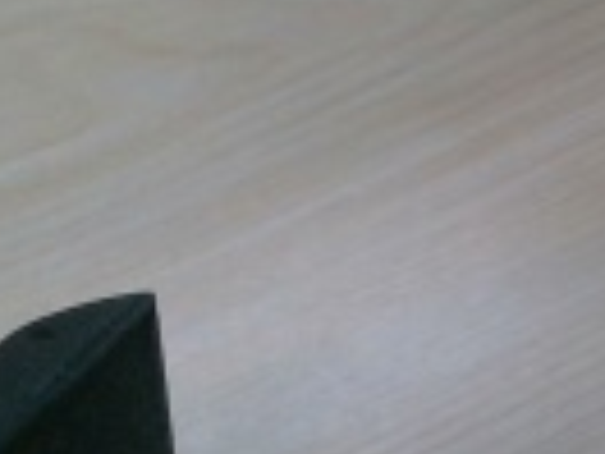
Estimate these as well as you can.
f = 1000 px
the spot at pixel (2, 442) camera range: 3in
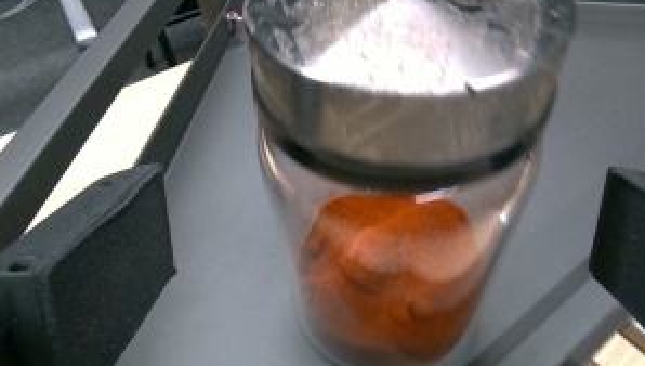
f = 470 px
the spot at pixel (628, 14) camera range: 11in
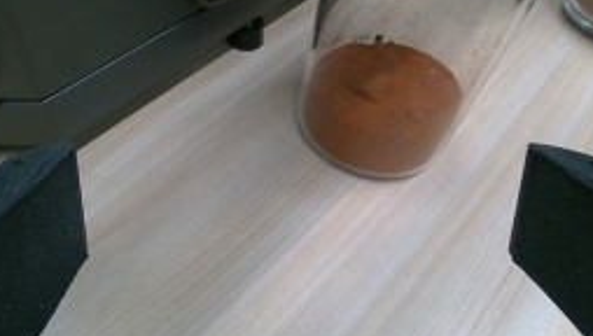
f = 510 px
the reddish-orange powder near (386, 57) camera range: 6in
